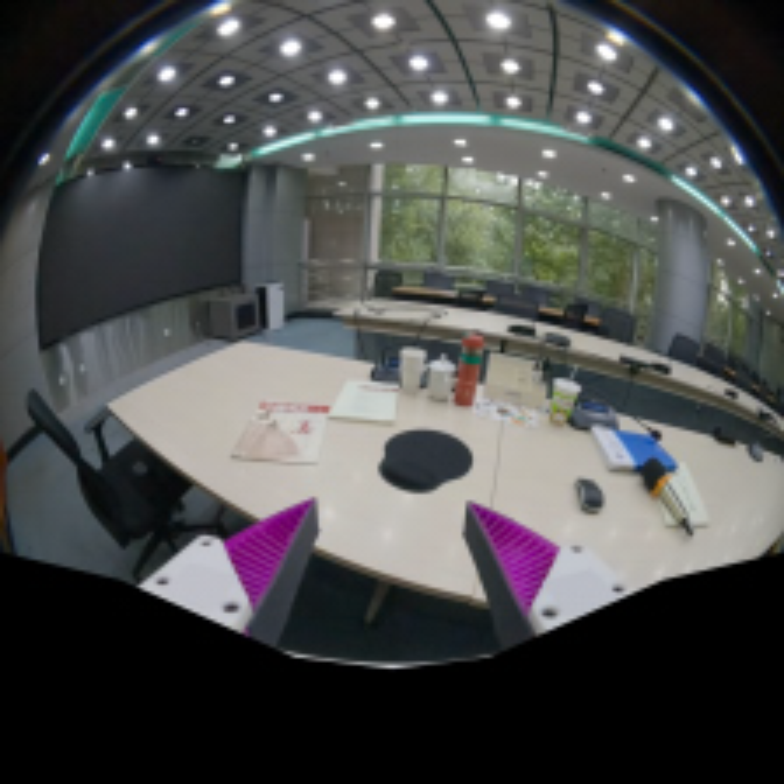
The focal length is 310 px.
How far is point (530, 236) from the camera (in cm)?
456.2
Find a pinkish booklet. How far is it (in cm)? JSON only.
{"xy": [281, 435], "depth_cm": 74.0}
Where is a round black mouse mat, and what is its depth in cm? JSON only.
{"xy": [425, 460], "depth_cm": 69.0}
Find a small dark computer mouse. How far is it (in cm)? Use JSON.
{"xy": [589, 495], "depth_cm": 52.8}
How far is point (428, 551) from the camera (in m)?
0.458
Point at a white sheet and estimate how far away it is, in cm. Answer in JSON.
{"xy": [365, 404], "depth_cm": 91.1}
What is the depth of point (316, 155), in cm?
373.0
